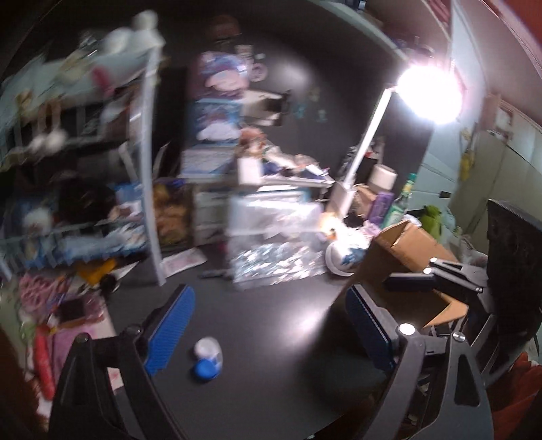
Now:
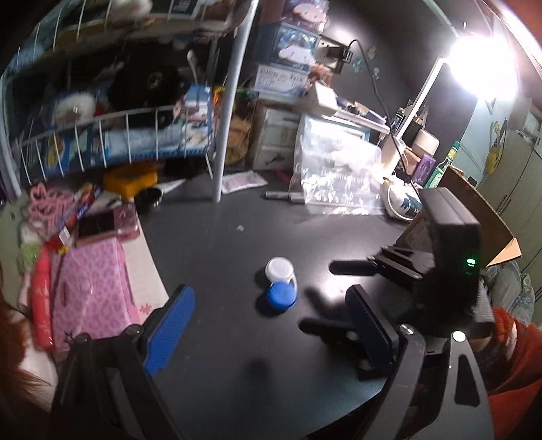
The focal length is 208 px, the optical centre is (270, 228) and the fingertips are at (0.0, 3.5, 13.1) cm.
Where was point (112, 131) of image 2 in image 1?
[69, 237]
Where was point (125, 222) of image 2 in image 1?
[92, 310]
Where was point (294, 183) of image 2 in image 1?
[227, 261]
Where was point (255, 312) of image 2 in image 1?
[187, 380]
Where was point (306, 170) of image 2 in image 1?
[236, 248]
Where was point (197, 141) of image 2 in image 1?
[135, 240]
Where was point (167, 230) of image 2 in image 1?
[124, 313]
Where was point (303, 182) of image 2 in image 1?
[233, 261]
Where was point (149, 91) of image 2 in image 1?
[86, 210]
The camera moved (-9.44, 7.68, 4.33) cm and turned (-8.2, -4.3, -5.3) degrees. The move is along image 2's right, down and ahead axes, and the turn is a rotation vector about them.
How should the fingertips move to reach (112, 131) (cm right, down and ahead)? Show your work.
Same point in image 1: (69, 237)
Lens distortion: too large to triangulate
Depth ≈ 17.9 cm
Right of the camera ≈ -19.4 cm
Down from the camera ≈ -11.9 cm
Offset = (right, down, depth) − fingertips = (-19.4, -11.9, 17.9) − (0.0, 3.5, 13.1) = (-19.4, -15.4, 4.8) cm
Would the fingertips close on that exact spot? no
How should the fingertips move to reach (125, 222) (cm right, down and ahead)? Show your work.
Same point in image 1: (92, 310)
Lens distortion: too large to triangulate
Depth ≈ 21.2 cm
Right of the camera ≈ -17.9 cm
Down from the camera ≈ -0.8 cm
Offset = (right, down, depth) − fingertips = (-17.9, -0.8, 21.2) − (0.0, 3.5, 13.1) = (-17.9, -4.3, 8.1) cm
Would the fingertips close on that exact spot? no
